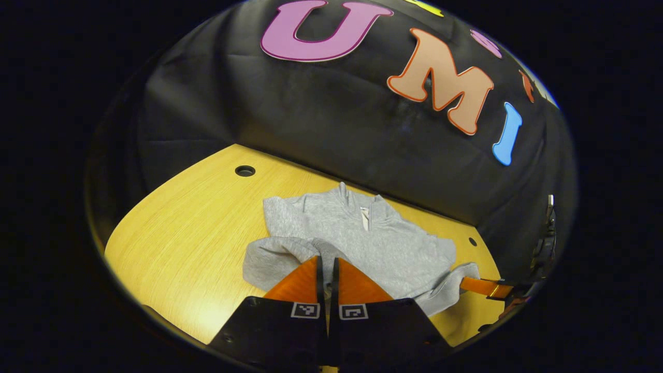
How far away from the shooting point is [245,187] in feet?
1.10

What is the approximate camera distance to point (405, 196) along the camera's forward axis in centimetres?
46.6

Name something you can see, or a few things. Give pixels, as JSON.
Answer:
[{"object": "yellow wood-grain table", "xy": [186, 217]}]

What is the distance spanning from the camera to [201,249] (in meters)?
0.18

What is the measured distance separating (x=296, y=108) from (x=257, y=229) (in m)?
0.33

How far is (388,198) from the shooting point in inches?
19.15

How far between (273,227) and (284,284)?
6.72 inches

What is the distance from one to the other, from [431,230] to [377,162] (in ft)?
0.94

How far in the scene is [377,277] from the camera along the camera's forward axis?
0.23 m

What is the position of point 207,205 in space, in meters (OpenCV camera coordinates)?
(-0.240, 0.034, 0.254)

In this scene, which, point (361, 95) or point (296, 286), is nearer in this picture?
point (296, 286)

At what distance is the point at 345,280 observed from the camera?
0.10 m

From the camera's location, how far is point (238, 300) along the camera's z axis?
0.14 metres

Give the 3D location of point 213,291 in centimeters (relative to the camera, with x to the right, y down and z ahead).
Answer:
(-15.6, 15.2, 13.6)

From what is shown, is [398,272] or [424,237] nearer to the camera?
[398,272]

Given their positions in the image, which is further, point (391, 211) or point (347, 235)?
point (391, 211)

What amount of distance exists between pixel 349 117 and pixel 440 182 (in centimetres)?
33.4

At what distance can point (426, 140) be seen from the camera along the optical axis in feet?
1.20
